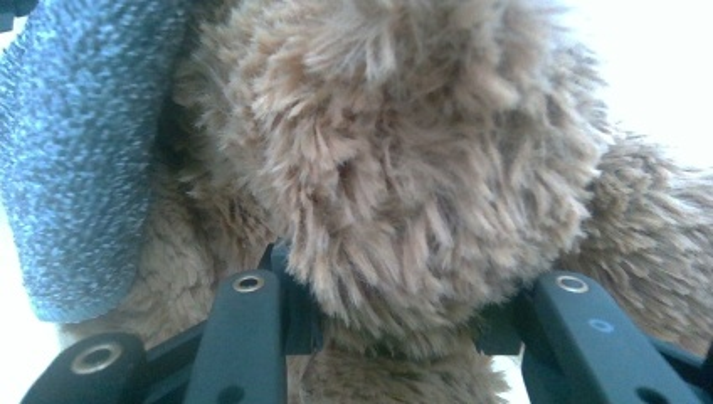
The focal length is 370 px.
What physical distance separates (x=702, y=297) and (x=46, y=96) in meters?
0.156

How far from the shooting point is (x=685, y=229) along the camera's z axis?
0.285ft

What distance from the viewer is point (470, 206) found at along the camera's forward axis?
0.226 ft

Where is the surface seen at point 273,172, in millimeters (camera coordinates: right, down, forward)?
(-17, -6, 73)

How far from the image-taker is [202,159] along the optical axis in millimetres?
93

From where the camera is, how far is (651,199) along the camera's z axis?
8.8 centimetres

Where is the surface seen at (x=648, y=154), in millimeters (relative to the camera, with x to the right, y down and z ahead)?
(72, -12, 89)

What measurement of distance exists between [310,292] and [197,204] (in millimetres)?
43

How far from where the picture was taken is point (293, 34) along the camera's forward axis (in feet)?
0.232

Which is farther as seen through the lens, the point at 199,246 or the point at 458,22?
the point at 199,246

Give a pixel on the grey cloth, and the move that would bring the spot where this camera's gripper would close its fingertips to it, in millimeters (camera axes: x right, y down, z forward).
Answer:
(79, 152), offset (-68, -17, -34)

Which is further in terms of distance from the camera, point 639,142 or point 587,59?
point 639,142

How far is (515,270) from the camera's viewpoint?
0.072 meters

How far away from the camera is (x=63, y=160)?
0.255 feet

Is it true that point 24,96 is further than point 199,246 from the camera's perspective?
No

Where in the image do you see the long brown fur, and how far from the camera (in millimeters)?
[396, 169], 69 millimeters

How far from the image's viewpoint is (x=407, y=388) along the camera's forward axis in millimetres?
83

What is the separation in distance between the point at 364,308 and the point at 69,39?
79 mm

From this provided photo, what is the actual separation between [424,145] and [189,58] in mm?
57
